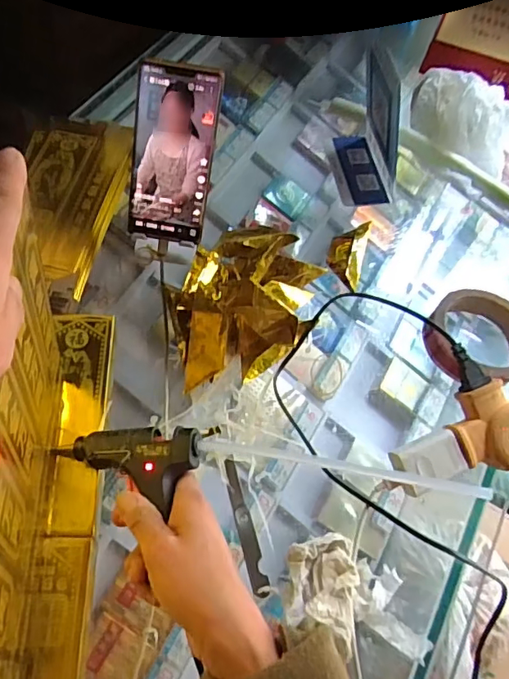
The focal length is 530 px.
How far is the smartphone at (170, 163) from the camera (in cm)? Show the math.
Edge pixels: (183, 63), (159, 239)
Actual size across the line of sight: about 16.6 cm
Size in pixels = sqrt((183 - 159)^2 + (239 - 63)^2) = 178 px
Depth = focal length * actual size / size in pixels = 530 * 16.6 / 178 = 49.4 cm
